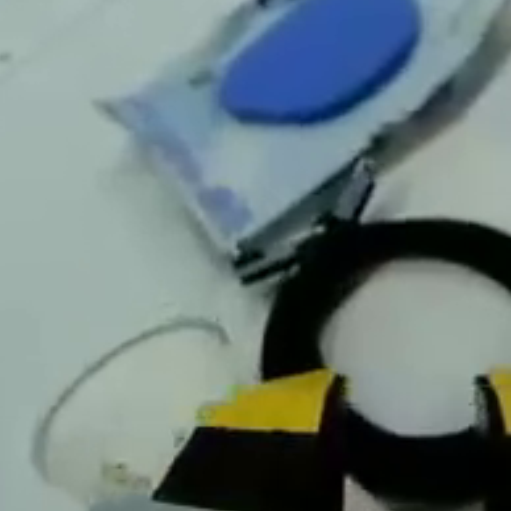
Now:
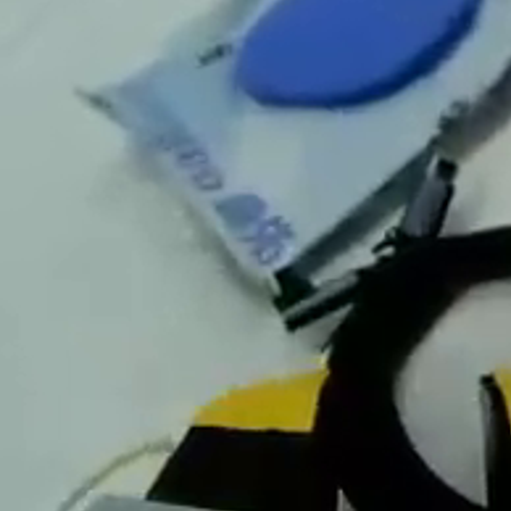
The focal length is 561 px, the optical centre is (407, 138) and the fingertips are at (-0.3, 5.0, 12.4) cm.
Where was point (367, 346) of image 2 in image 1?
[301, 299]
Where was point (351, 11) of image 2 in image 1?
[314, 47]
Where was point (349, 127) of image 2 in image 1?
[303, 140]
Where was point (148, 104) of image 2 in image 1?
[147, 113]
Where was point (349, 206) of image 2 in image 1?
[297, 198]
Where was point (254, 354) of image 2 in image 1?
[217, 308]
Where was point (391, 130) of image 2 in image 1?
[334, 143]
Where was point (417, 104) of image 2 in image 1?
[357, 123]
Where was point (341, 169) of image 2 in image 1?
[293, 171]
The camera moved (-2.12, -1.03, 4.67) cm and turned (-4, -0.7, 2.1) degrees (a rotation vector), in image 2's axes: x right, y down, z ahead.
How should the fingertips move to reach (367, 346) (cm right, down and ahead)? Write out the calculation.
In image 1: (301, 299)
Lens distortion: large, but it mostly cancels out here
With the camera's turn undone = (301, 299) rotated by (4, 0.7, -2.1) degrees = (315, 261)
Parallax in y = 261 − 346 = -85 px
Pixels from centre = 261 − 138 = 123 px
Depth = (focal length × move down − pixels from centre × move ahead) / parallax = (561 × (-1.03) − 123 × 4.67) / (-85) = (-577.83 − 574.41) / (-85) = -1152.24 / (-85) = 13.6 cm
Right of the camera ≈ -1.0 cm
Down from the camera ≈ 5.3 cm
Offset = (right, down, depth) − fingertips = (-1.0, 5.3, 13.6) − (-0.3, 5.0, 12.4) = (-0.7, 0.3, 1.2) cm
Would the fingertips close on that exact spot? maybe
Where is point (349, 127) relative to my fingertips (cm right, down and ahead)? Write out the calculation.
In image 1: (303, 140)
Lens distortion: small
With the camera's turn undone = (303, 140) rotated by (4, 0.7, -2.1) degrees = (309, 105)
Parallax in x = 309 − 349 = -40 px
Pixels from centre = 309 − 407 = -98 px
Depth = (focal length × move right − pixels from centre × move ahead) / parallax = (561 × (-2.12) − (-98) × 4.67) / (-40) = (-1189.32 − (-457.66)) / (-40) = -731.66 / (-40) = 18.3 cm
Right of the camera = (x − centre x) × depth / focal length = (349 − 407) × 18.3 / 561 = -1.9 cm
Down from the camera = (y − centre y) × depth / focal length = (127 − 138) × 18.3 / 561 = -0.4 cm
Offset = (right, down, depth) − fingertips = (-1.9, -0.4, 18.3) − (-0.3, 5.0, 12.4) = (-1.6, -5.4, 5.9) cm
Would the fingertips close on that exact spot? no
